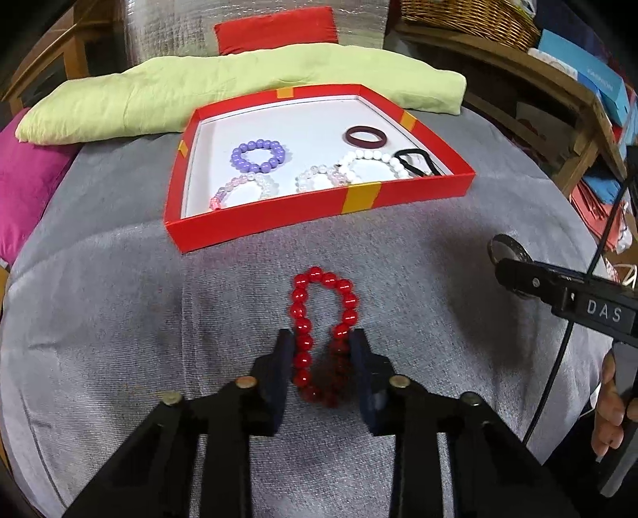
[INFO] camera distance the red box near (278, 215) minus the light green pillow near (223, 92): -10.5 cm
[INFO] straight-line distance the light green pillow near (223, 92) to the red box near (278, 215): 27.6 cm
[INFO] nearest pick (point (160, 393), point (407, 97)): point (160, 393)
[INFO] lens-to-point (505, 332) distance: 13.0 cm
